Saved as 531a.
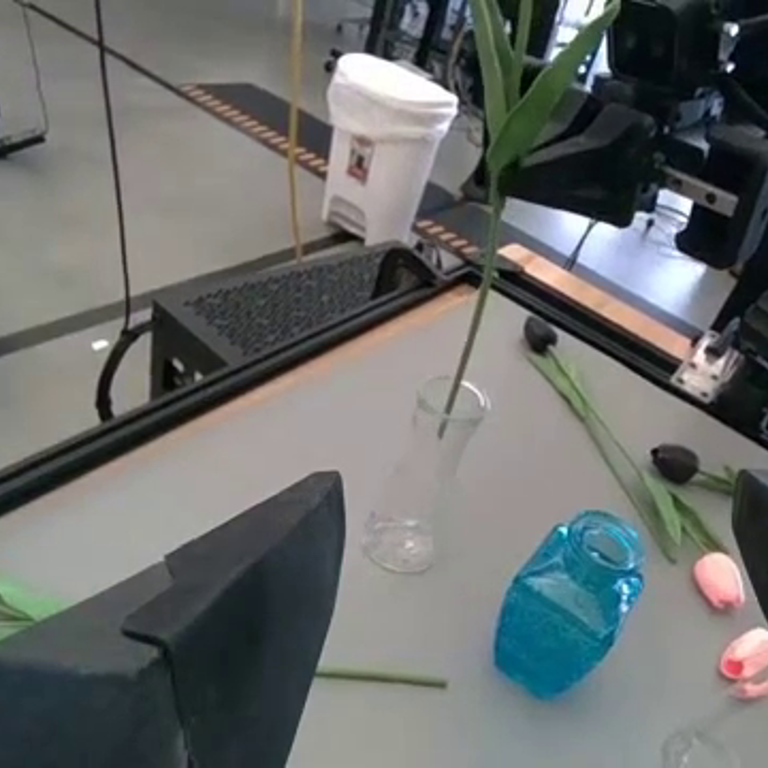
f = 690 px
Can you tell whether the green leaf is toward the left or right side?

Right.

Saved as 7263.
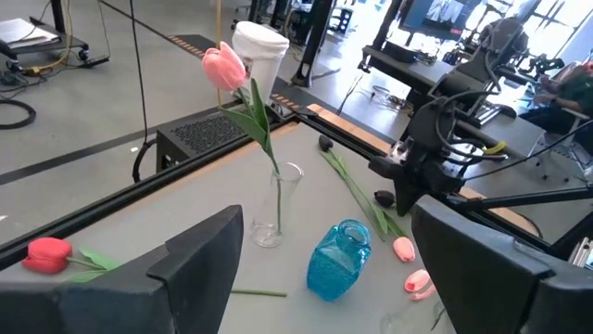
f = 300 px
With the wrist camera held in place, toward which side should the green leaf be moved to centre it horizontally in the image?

Right.

